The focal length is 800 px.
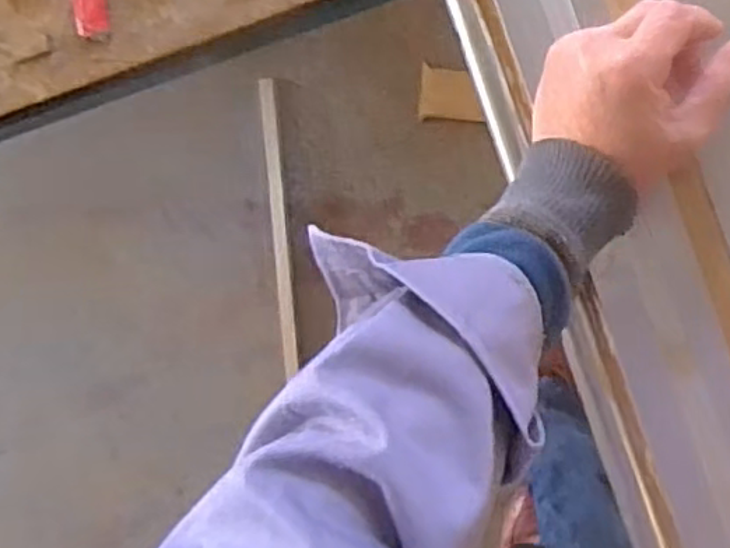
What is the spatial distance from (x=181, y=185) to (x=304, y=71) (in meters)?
0.305

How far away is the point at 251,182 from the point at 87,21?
87.3cm

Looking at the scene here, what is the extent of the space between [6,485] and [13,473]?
0.023 meters

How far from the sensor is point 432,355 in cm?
35.7

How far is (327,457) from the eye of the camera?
32.9 cm

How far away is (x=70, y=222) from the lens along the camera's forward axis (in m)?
1.484

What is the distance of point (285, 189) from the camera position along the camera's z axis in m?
1.372

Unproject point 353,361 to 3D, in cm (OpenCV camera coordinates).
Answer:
(-0.1, 3.4, 35.2)

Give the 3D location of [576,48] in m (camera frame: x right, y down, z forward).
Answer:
(0.110, -0.117, 0.390)

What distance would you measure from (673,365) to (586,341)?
5.3 centimetres

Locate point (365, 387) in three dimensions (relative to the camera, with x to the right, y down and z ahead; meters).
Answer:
(0.004, 0.044, 0.349)

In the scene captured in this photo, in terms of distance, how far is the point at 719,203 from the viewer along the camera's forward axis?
0.436 metres

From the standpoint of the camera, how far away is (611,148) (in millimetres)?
389

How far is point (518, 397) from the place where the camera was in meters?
0.362

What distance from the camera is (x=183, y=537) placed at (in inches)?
13.18

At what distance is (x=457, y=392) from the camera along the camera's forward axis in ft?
1.164
